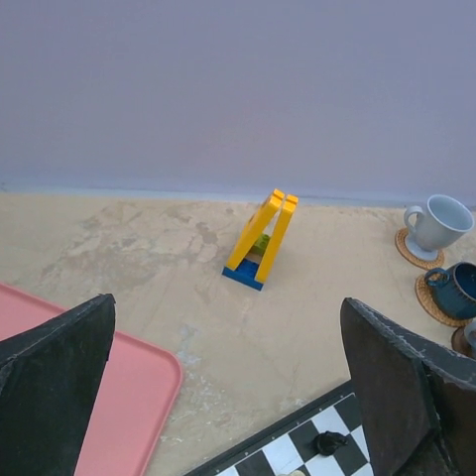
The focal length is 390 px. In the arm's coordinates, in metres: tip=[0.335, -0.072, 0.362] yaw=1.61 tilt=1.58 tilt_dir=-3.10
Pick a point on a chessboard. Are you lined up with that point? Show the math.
Chessboard: at (283, 448)
Going straight down, the gripper lands: below the image
Offset right in the image ~ 0.123 m
Offset up in the image ~ 0.035 m
Image right, in the arm's axes = (cos(yaw), sin(yaw)) = (cos(1.61), sin(1.61)) = (-0.039, 0.999)
Image up, in the arm's axes = (-sin(yaw), cos(yaw)) = (-0.999, -0.039)
Move = offset right * image right + offset up * image up = 0.123 * (-0.039, 0.999) + 0.035 * (-0.999, -0.039) = (-0.040, 0.122) m
Target = tip + move = (0.335, -0.072) + (-0.040, 0.122) = (0.295, 0.050) m
Length of the move = sqrt((-0.040)**2 + 0.122**2) = 0.128 m
Lined up (within 0.02 m)? 0.128 >= 0.02, so no
